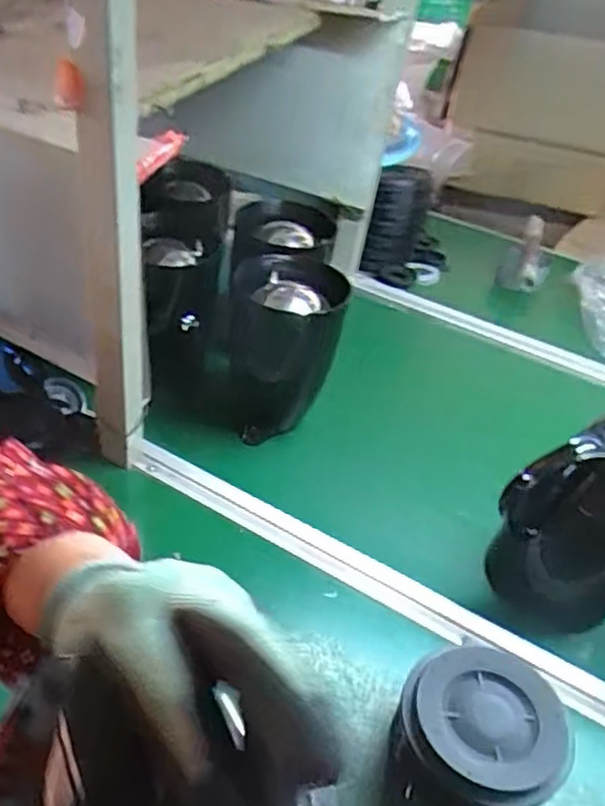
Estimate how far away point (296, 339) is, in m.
0.73
